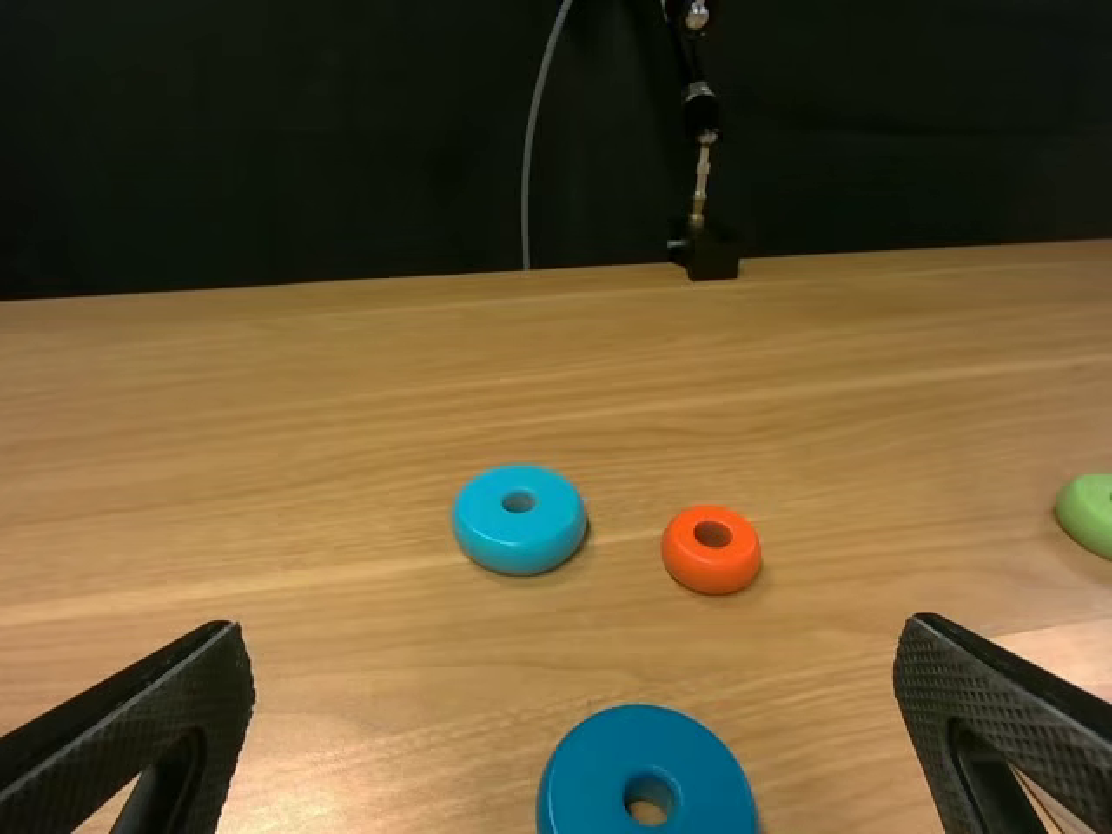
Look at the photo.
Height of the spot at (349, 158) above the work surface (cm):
8.1
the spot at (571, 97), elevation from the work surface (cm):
13.0
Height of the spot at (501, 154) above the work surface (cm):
8.1
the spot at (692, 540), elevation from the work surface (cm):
2.0
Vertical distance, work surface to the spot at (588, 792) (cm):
2.0
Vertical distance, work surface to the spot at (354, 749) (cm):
0.0
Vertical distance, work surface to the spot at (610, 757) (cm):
2.0
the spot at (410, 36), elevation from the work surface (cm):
18.0
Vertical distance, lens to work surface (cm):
22.4
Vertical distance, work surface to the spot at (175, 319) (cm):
0.0
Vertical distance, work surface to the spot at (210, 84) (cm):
14.5
